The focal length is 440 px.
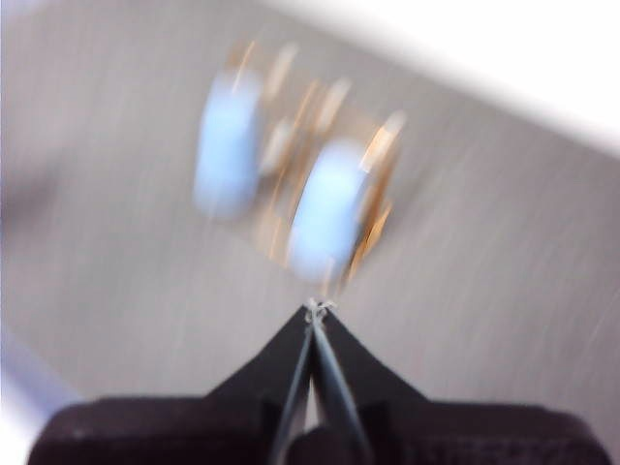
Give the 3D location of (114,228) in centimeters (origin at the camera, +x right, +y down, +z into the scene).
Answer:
(-26.2, -0.4, 56.6)

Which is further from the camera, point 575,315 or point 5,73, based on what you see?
point 5,73

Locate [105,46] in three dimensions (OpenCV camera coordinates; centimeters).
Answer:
(-36.7, -32.0, 75.7)

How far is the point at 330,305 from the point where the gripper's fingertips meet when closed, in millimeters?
406

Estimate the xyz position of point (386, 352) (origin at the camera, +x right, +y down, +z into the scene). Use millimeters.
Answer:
(79, 141, 508)

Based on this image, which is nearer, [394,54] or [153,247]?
[153,247]

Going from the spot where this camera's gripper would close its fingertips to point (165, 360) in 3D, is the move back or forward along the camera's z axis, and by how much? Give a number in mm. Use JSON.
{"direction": "forward", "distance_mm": 345}

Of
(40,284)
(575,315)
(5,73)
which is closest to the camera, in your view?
(40,284)

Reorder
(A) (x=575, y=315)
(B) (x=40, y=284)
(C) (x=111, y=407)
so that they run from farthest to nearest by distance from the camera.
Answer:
(A) (x=575, y=315), (B) (x=40, y=284), (C) (x=111, y=407)

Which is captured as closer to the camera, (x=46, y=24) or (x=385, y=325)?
(x=385, y=325)

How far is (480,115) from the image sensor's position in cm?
75.3

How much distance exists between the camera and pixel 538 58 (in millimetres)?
731

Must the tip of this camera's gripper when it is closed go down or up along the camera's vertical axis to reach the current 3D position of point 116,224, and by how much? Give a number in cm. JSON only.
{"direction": "up", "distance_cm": 3.5}

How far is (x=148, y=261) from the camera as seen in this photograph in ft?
1.785

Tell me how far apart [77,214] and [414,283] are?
17.54 inches

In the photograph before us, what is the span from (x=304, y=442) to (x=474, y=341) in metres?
0.478

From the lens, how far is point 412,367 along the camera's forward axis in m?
0.500

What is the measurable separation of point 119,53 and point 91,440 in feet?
2.731

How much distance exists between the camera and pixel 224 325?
507mm

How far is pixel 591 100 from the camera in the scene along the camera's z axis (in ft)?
2.390

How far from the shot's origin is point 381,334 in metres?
0.520

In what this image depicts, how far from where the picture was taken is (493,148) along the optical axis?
713mm

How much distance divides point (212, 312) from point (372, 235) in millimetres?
233

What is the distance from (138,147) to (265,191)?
20.3cm

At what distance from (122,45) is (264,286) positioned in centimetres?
52.6

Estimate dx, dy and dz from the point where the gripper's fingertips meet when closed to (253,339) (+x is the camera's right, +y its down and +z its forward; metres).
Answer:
(-0.074, 0.099, 0.368)

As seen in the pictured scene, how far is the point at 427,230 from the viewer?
612 millimetres
